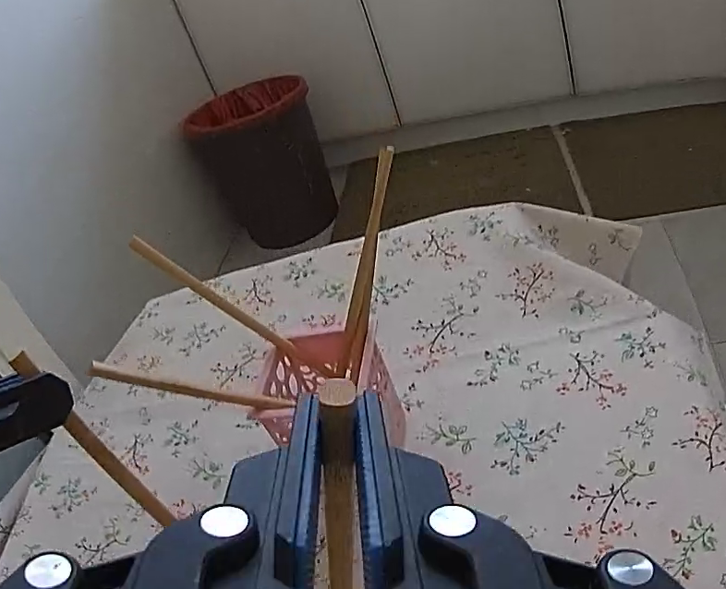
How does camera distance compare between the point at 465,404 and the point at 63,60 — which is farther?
the point at 63,60

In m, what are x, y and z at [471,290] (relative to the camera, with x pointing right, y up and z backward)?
(0.100, 0.004, -0.521)

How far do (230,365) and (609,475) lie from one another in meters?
0.36

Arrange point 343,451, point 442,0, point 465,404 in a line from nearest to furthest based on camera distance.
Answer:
point 343,451
point 465,404
point 442,0

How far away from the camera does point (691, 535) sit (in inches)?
11.44

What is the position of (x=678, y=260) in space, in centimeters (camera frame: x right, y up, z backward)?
(50.9, 5.0, -81.7)

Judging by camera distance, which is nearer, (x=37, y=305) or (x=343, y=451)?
(x=343, y=451)

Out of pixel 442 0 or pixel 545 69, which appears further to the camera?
pixel 545 69

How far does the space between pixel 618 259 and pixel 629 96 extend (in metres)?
0.75

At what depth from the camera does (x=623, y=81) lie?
110.6 centimetres

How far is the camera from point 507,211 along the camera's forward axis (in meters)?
0.57

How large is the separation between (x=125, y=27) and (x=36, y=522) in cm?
88.4

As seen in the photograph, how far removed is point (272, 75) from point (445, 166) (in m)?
0.44

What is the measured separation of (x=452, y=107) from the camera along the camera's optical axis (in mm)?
1217

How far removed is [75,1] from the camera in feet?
2.60

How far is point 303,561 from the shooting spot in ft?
0.24

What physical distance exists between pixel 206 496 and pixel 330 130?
1021 millimetres

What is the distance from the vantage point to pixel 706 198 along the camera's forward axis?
0.90 m

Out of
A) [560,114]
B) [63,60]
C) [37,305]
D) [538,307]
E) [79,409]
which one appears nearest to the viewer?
[538,307]

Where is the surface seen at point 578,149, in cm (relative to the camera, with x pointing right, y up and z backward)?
(46.5, 30.7, -113.3)

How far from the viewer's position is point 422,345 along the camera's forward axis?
0.49 meters

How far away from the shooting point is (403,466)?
95mm

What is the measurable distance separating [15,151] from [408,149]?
2.939 ft
